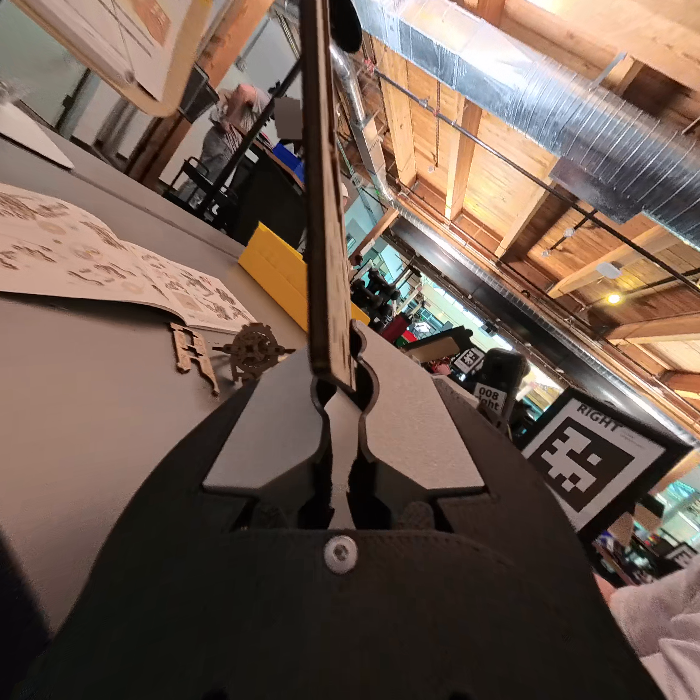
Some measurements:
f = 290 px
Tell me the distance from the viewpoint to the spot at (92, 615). 4.7 cm.
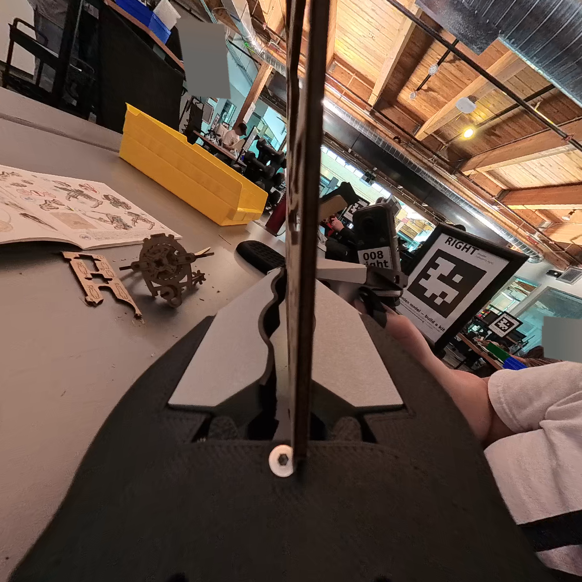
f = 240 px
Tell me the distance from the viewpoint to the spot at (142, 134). 49.5 cm.
